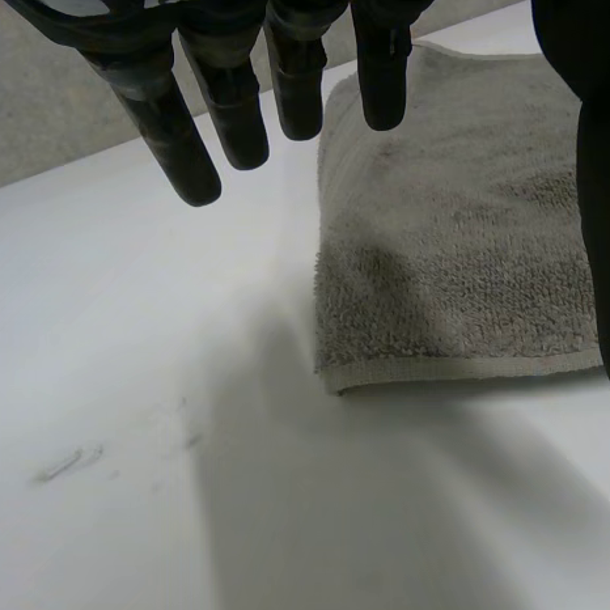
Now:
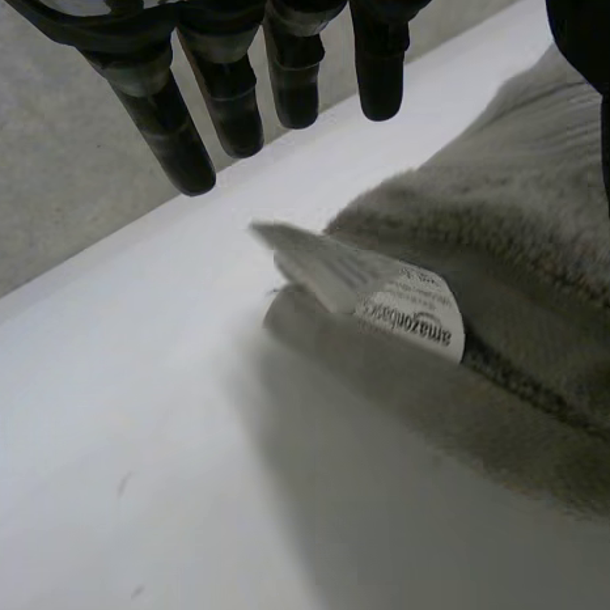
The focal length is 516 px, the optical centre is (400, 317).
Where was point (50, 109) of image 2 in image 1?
out of view
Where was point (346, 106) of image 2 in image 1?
[457, 32]
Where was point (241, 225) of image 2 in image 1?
hidden
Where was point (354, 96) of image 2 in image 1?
[463, 23]
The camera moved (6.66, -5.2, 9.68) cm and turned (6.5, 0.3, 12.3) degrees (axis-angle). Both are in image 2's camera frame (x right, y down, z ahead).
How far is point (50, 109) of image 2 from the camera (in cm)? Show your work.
Same point in image 1: out of view, so can't triangulate
Depth by eye ~ 54.0 cm
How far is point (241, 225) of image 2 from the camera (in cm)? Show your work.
Same point in image 1: hidden, so can't triangulate
Depth by eye ~ 37.8 cm
